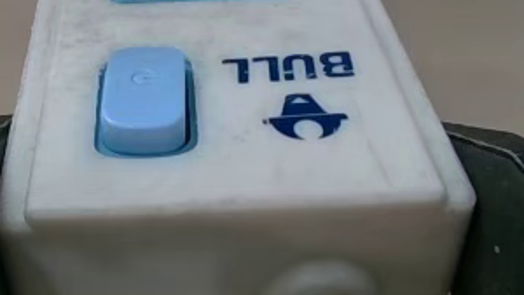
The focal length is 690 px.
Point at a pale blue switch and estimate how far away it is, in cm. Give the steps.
Pixel: (142, 100)
Opposite edges: (98, 102), (193, 102)
Apparent span = 193 - 98 = 95 px
Actual span ≈ 1.1 cm
Depth = focal length · actual span / apparent span = 690 · 1.1 / 95 = 8.0 cm
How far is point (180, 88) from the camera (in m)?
0.085
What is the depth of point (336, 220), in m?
0.075
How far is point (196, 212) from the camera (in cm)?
7.5
